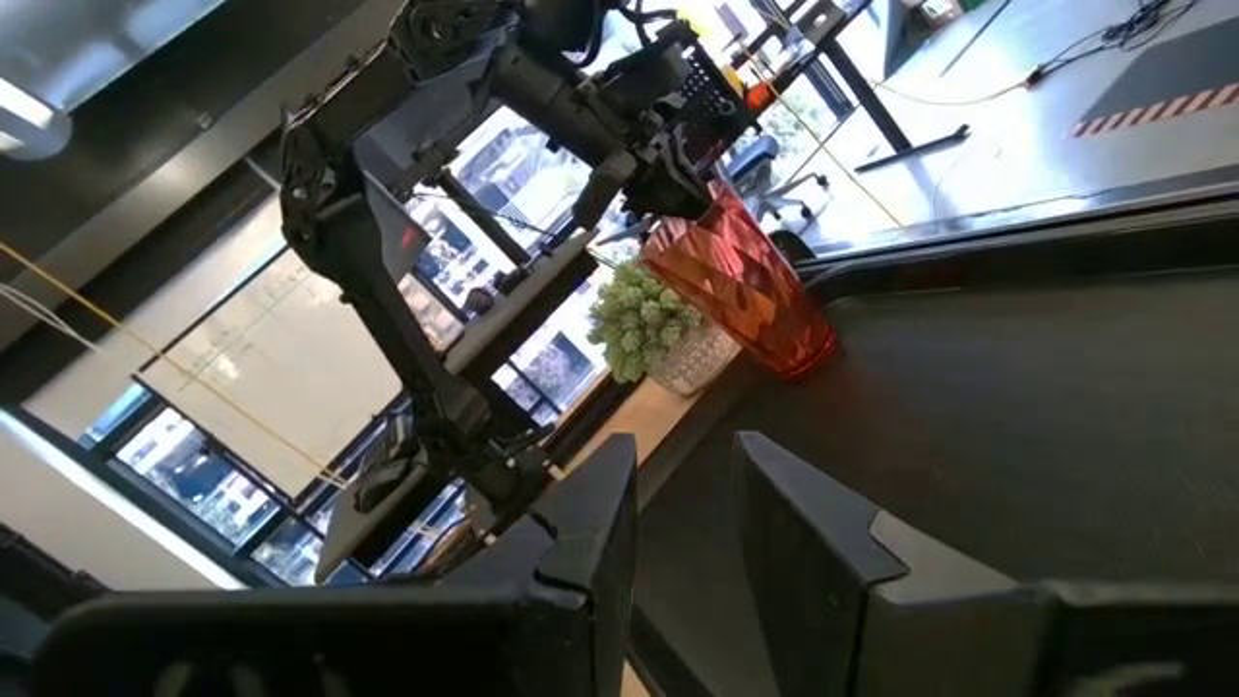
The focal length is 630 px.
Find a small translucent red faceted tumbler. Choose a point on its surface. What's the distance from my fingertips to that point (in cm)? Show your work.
Where the fingertips would meet: at (693, 456), depth ≈ 10.9 cm
Small translucent red faceted tumbler: at (711, 254), depth ≈ 47.3 cm
Ahead = object depth - fingertip depth = 47.3 - 10.9 = 36.4 cm
Right of the fingertips ≈ 4.9 cm
Down from the fingertips ≈ -9.0 cm
Straight-line distance = √(ahead² + right² + down²) = √(36.4² + 4.9² + (-9.0)²) = 37.8 cm
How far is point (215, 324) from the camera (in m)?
3.211
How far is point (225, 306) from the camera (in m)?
3.217
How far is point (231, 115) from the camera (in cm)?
323.2
